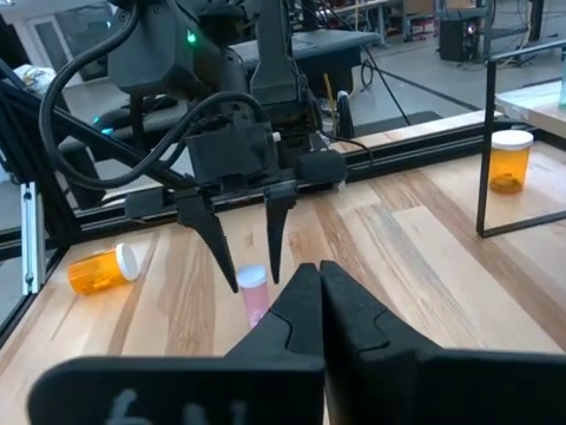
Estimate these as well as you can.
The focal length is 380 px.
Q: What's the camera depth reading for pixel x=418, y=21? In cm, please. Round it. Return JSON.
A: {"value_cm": 525}
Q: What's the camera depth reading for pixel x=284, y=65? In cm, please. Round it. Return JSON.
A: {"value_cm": 48}
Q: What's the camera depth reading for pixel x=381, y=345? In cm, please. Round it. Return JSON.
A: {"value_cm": 6}
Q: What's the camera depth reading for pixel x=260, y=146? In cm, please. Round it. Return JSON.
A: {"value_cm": 27}
